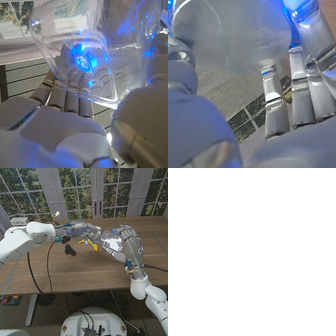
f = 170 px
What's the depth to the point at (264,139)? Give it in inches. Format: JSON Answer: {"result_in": 31.2}
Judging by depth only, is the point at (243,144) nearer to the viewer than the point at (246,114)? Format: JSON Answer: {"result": true}
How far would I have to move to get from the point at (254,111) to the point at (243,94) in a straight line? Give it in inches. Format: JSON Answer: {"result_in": 4.7}
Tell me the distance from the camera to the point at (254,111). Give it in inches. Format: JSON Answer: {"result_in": 39.0}
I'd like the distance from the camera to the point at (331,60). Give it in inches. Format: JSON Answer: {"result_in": 3.4}
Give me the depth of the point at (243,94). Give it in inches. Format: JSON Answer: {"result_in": 41.0}
